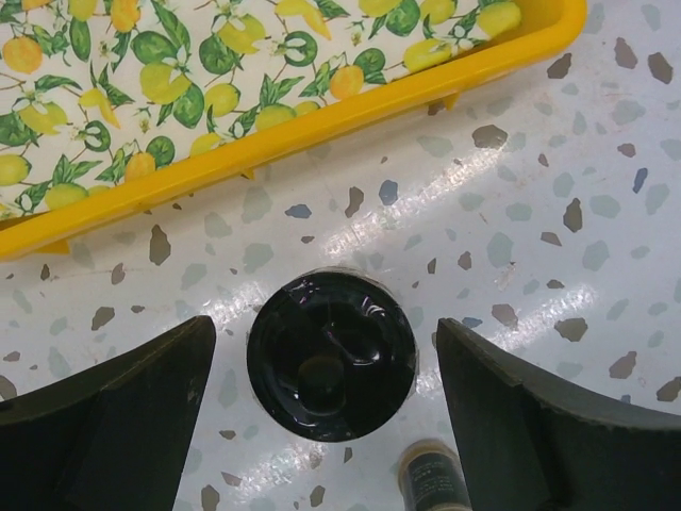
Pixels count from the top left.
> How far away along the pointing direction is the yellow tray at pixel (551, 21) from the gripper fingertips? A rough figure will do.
14 cm
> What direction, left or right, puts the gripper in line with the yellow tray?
Right
